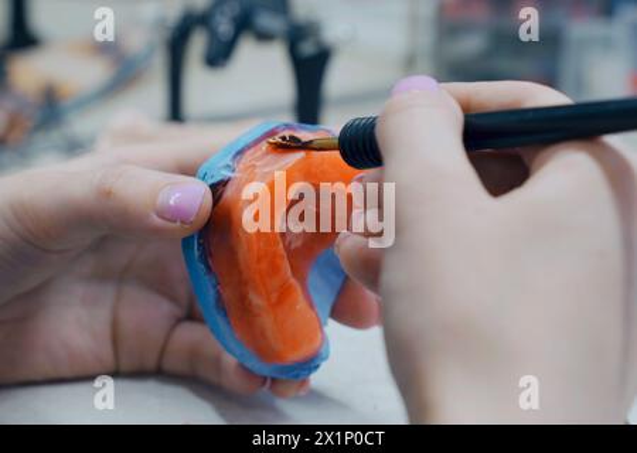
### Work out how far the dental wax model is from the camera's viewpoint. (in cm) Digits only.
30.7

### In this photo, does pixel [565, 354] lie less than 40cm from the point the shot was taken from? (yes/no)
Yes.

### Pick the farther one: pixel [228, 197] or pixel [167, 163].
pixel [167, 163]

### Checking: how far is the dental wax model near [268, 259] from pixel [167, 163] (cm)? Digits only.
8.4

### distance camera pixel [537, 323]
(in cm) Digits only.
24.1

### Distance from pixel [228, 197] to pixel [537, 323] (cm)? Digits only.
9.9

